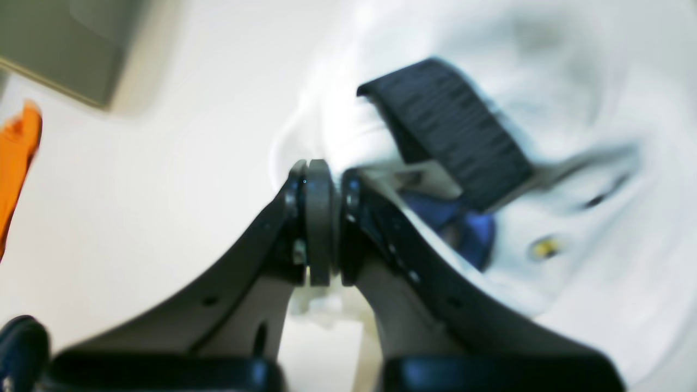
farther from lens, the surface at (660,322) or the surface at (101,19) = The surface at (101,19)
farther from lens, the surface at (64,325) or the surface at (695,221) = The surface at (64,325)
farther from lens, the surface at (24,262) or the surface at (252,167) = The surface at (24,262)
depth at the surface at (137,29) = 46.8 centimetres
the surface at (137,29) / the surface at (24,262) distance = 38.2 centimetres
the surface at (101,19) to the surface at (252,167) dist = 40.3 centimetres
